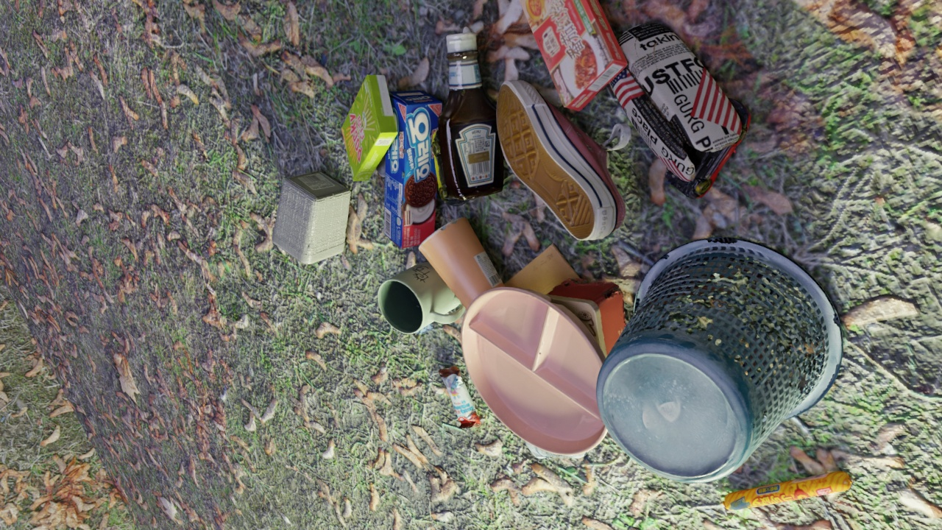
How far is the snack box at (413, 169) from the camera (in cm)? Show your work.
Edges: (416, 90), (408, 247)
True size ≈ 21.4 cm
Apparent size = √((416 - 408)² + (247 - 90)²) = 157 px
Focal length ≈ 680 px
Distance = focal length × true size / apparent size = 680 × 21.4 / 157 = 92.7 cm
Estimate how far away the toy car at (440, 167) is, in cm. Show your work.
Edges: (432, 135), (461, 204)
True size ≈ 9.8 cm
Apparent size = √((461 - 432)² + (204 - 135)²) = 75 px
Distance = focal length × true size / apparent size = 680 × 9.8 / 75 = 88.9 cm
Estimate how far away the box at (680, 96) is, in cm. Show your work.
Edges: (633, 27), (725, 150)
True size ≈ 15.5 cm
Apparent size = √((725 - 633)² + (150 - 27)²) = 154 px
Distance = focal length × true size / apparent size = 680 × 15.5 / 154 = 68.4 cm
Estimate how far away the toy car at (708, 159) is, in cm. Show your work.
Edges: (747, 108), (677, 189)
True size ≈ 10.9 cm
Apparent size = √((747 - 677)² + (189 - 108)²) = 107 px
Distance = focal length × true size / apparent size = 680 × 10.9 / 107 = 69.3 cm
